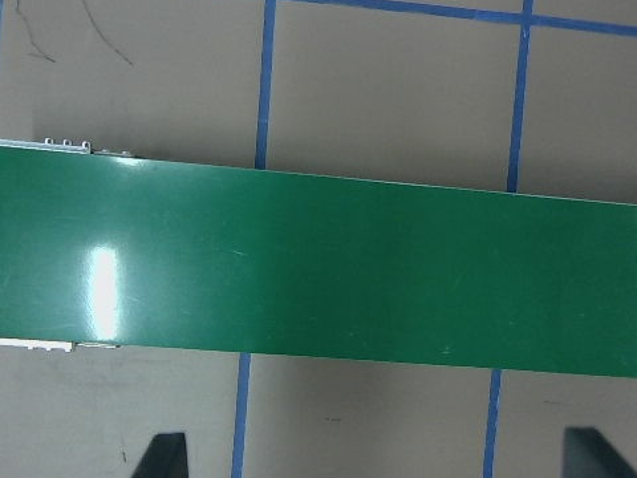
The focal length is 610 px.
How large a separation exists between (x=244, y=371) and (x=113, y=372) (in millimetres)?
119

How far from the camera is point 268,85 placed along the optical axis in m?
0.564

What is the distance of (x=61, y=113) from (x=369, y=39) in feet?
0.948

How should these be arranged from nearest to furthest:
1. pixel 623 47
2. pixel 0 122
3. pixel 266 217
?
pixel 266 217 → pixel 0 122 → pixel 623 47

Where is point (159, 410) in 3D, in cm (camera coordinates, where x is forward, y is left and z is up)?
(57.1, 14.5, -15.8)

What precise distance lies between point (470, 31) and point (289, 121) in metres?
0.193

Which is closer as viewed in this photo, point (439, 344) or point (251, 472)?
point (439, 344)

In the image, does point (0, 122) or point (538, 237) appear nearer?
point (538, 237)

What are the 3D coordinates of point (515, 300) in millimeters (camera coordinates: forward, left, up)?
(515, -165, -52)

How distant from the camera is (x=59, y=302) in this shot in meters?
0.489

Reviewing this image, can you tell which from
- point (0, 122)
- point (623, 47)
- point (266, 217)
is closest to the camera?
point (266, 217)

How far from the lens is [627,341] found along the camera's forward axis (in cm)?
52.4

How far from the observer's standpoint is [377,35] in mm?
569

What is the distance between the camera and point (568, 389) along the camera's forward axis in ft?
1.972

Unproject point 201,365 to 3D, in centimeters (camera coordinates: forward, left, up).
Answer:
(57.2, 10.8, -11.7)

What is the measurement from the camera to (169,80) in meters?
0.557

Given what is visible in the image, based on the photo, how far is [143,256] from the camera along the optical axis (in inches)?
19.37

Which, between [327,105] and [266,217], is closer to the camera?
[266,217]

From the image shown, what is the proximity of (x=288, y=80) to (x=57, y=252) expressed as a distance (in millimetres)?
250

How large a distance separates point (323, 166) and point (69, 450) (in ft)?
1.140

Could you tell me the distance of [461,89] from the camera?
57.8 centimetres

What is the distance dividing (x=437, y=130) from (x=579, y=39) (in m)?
0.167

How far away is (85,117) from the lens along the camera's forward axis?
1.813 ft
